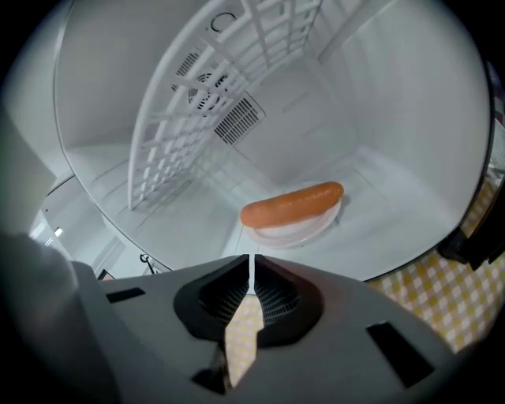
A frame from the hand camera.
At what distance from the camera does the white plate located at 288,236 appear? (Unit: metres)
0.156

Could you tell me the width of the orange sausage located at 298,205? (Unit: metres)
0.041

